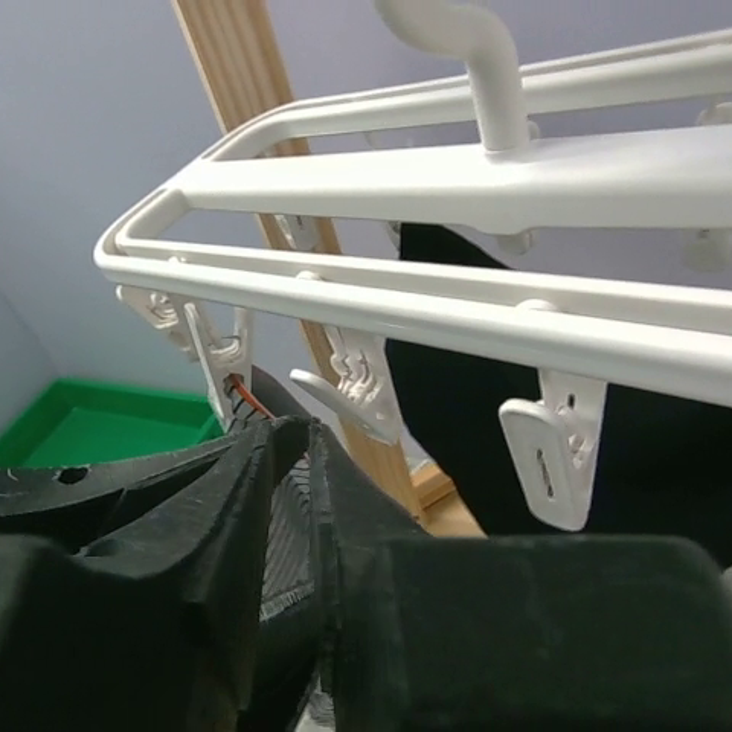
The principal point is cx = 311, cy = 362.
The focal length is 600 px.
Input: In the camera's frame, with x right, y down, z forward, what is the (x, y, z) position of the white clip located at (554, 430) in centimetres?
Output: (5.6, 1.6, 13.8)
